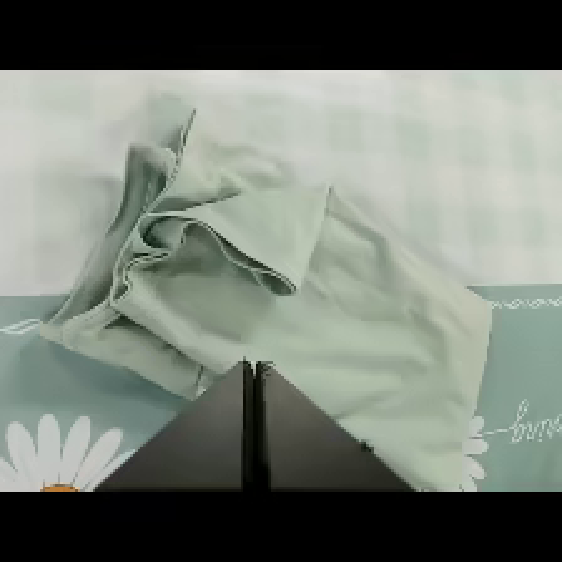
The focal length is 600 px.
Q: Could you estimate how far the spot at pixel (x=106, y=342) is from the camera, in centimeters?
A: Roughly 38.0 centimeters from the viewpoint.
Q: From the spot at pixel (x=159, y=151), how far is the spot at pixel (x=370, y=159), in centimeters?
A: Close to 19.1 centimeters.
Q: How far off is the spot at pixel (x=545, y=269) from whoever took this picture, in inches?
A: Roughly 24.0 inches.
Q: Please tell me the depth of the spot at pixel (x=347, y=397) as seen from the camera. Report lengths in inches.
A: Maybe 18.3 inches.
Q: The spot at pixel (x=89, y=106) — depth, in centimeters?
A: Somewhere near 40.1 centimeters.
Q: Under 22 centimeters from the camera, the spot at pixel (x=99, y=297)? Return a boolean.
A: False
